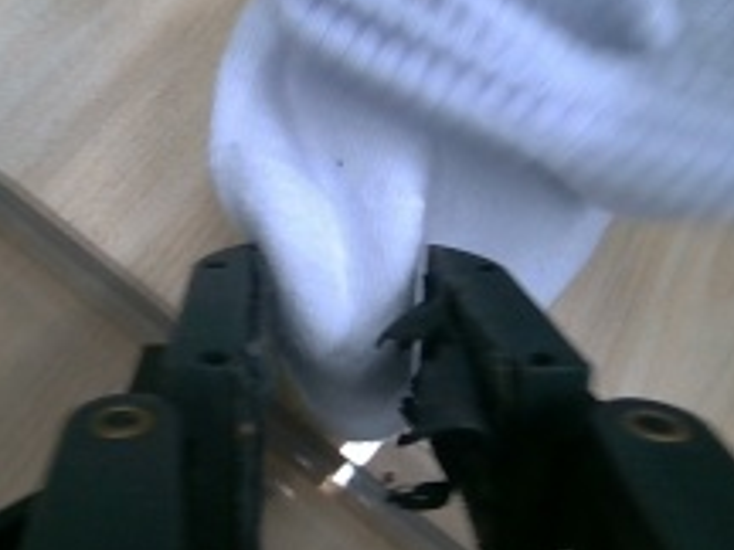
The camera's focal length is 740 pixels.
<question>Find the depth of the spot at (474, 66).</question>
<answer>The spot at (474, 66) sits about 8.4 centimeters away.</answer>
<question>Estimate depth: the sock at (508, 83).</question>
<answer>Close to 8.4 centimeters.</answer>
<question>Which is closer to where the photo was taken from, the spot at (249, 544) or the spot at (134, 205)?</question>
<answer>The spot at (249, 544).</answer>
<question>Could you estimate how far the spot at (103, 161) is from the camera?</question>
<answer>It's roughly 12.2 centimeters from the lens.</answer>
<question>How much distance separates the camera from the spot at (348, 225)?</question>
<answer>Maybe 9.0 centimeters.</answer>
